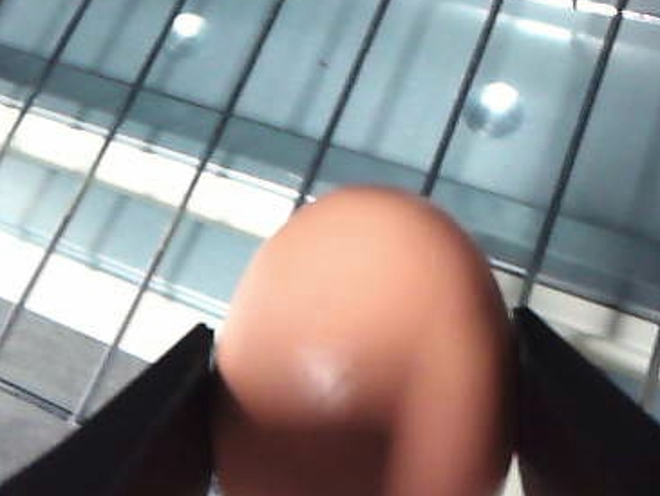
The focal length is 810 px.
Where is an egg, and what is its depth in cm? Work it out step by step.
Location: (364, 431)
Edges: (219, 385), (512, 385)
Apparent size = 512 − 219 = 293 px
Actual size ≈ 3.7 cm
Distance = focal length × actual size / apparent size = 810 × 3.7 / 293 = 10.2 cm
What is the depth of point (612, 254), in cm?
19.5
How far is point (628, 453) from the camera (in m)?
0.082
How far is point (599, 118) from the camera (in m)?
0.216
